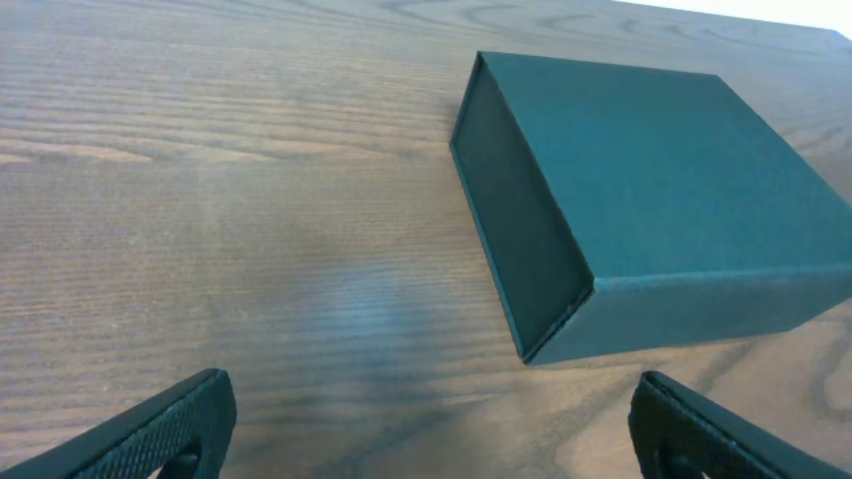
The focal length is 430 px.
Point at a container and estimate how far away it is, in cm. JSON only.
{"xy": [652, 200], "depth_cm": 21.9}
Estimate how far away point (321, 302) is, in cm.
23.5
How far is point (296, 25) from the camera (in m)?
0.408
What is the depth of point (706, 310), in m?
0.227
